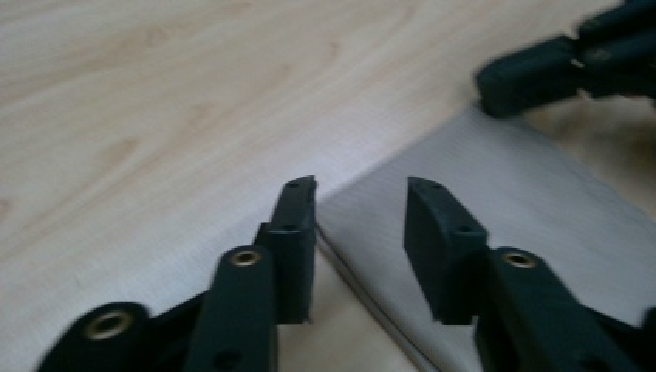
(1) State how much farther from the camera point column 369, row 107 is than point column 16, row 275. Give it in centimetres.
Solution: 5.3
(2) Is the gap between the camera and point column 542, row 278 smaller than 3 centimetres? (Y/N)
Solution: N
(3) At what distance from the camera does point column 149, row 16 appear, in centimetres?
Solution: 18.9
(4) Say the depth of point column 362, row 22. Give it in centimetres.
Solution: 20.4
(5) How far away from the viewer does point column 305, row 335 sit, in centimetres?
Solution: 11.7
